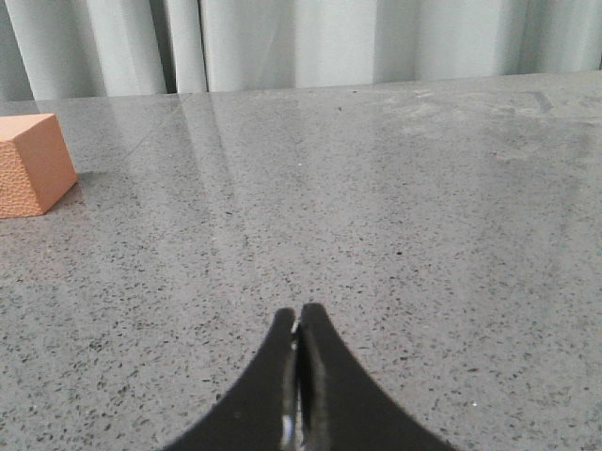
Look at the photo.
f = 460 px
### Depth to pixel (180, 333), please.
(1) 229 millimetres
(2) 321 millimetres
1

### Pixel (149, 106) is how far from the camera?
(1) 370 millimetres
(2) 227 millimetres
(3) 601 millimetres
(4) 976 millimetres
3

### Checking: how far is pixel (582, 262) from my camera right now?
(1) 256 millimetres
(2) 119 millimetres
1

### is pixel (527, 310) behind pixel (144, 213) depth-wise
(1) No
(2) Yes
1

